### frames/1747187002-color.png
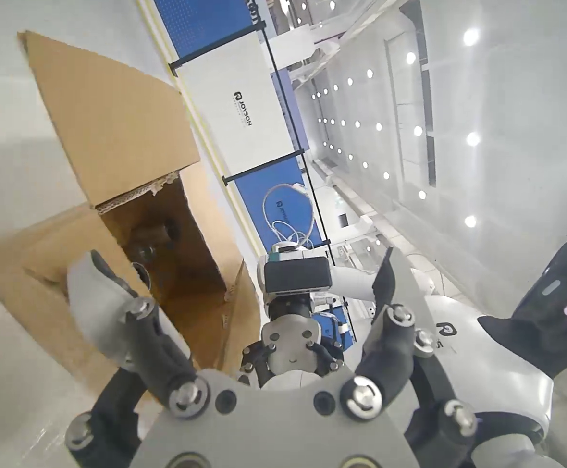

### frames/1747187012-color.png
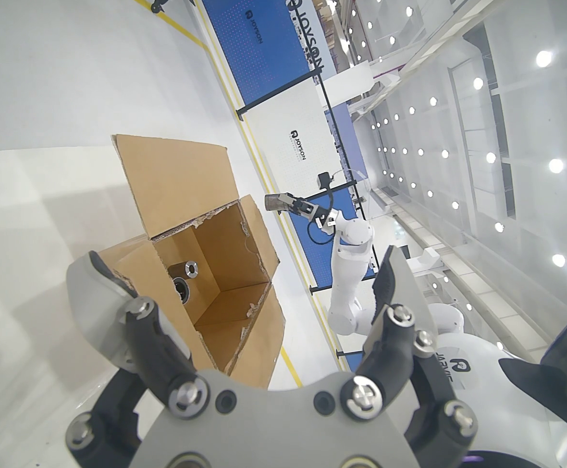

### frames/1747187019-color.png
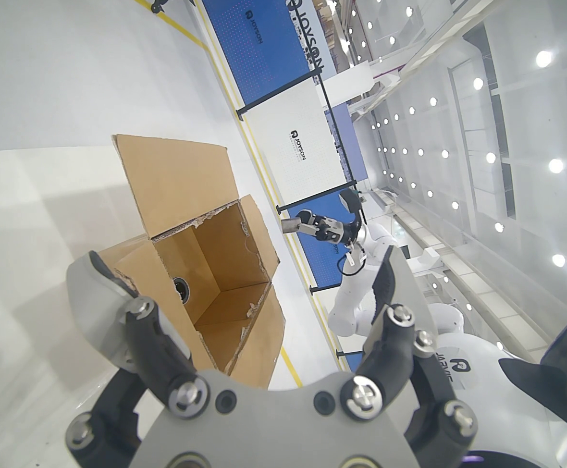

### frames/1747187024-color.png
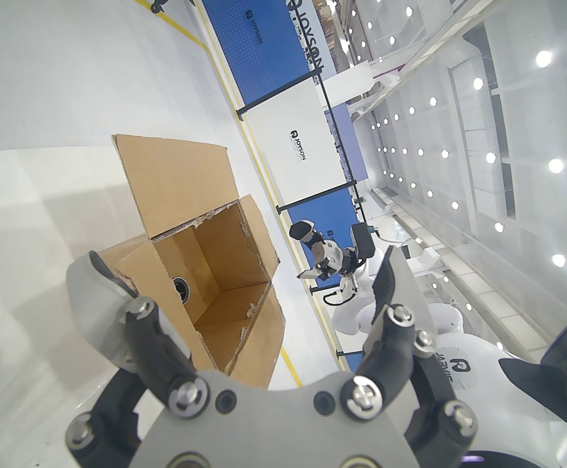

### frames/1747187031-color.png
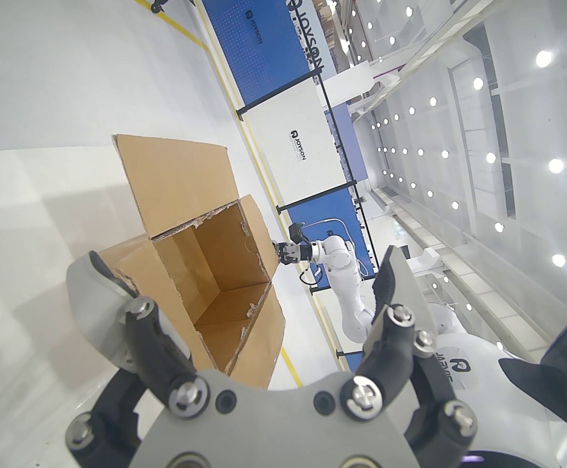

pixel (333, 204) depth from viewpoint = 3.08 m
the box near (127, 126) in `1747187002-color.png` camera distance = 0.21 m
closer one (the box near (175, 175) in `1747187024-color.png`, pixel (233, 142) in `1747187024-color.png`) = the box near (175, 175) in `1747187024-color.png`
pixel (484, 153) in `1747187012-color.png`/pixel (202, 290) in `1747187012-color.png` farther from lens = pixel (484, 153) in `1747187012-color.png`
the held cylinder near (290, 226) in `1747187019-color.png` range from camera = 0.59 m
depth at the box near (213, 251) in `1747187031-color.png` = 0.60 m
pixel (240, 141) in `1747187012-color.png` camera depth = 2.76 m
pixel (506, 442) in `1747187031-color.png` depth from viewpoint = 0.30 m
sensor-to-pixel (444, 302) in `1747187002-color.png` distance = 0.50 m
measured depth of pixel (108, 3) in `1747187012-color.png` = 1.31 m
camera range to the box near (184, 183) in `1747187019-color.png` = 0.33 m
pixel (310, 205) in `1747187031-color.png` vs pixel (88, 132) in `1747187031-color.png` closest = pixel (88, 132) in `1747187031-color.png`
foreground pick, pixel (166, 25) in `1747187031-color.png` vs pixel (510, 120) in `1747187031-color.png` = pixel (166, 25) in `1747187031-color.png`
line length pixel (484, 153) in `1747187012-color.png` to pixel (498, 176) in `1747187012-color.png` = 0.58 m
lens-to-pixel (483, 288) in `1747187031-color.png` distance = 5.56 m
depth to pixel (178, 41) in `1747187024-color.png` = 2.03 m
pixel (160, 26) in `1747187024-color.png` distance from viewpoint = 1.81 m
